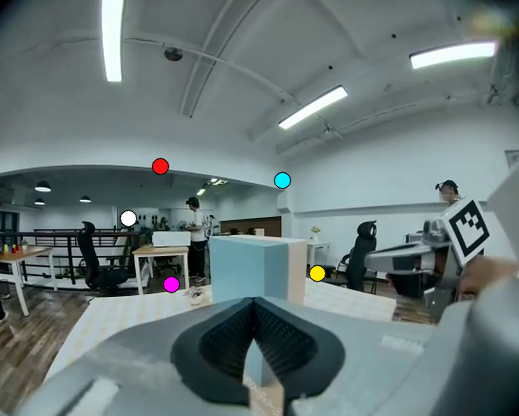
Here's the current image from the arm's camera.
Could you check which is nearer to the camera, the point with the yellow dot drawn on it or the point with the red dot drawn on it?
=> The point with the red dot drawn on it
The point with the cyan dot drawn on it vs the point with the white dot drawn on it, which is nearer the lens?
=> The point with the cyan dot drawn on it
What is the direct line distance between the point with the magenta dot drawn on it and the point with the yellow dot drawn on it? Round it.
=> Roughly 3.0 m
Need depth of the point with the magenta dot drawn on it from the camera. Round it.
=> Roughly 2.1 m
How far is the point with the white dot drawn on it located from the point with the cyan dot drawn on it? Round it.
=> Roughly 6.6 m
